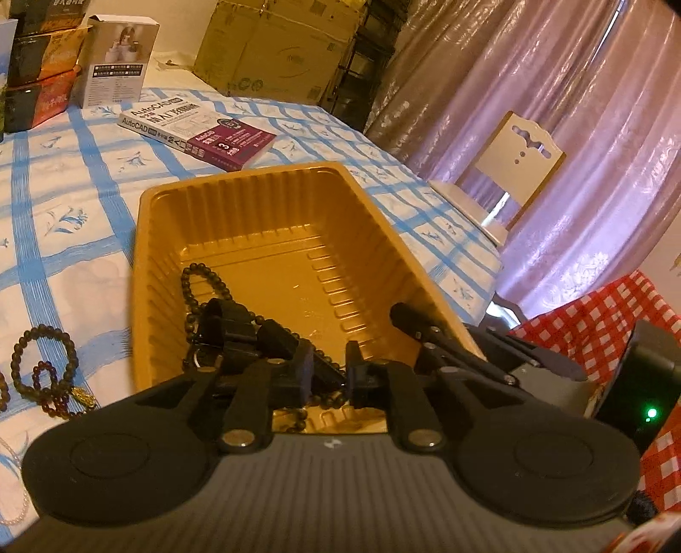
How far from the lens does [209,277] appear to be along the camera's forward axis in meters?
0.284

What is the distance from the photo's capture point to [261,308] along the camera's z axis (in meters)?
0.279

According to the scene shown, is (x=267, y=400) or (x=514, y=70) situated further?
(x=514, y=70)

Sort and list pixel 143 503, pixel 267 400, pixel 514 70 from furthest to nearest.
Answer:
pixel 514 70
pixel 267 400
pixel 143 503

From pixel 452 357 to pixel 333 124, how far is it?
956 mm

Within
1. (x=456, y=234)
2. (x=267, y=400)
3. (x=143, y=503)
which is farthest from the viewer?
(x=456, y=234)

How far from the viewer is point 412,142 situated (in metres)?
1.741

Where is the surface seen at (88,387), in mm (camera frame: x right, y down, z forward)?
(-173, 84, 163)

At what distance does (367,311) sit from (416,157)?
162.8 centimetres

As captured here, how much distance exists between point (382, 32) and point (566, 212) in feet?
4.712

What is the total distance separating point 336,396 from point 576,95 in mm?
1776

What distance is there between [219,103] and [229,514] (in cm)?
80.6

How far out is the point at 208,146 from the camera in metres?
0.450

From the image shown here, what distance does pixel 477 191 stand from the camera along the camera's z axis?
1.524 meters

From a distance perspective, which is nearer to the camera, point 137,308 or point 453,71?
point 137,308

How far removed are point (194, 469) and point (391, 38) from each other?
2110 millimetres

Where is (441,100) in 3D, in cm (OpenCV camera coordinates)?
(62.5, -96.9, 155.3)

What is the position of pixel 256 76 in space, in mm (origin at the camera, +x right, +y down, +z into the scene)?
(-222, -563, 782)

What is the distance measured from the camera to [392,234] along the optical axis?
27.0 centimetres

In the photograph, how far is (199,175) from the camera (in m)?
0.414

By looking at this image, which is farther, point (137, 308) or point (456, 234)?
point (456, 234)

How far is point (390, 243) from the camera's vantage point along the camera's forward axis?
26.3cm

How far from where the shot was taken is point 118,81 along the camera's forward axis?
43.5cm
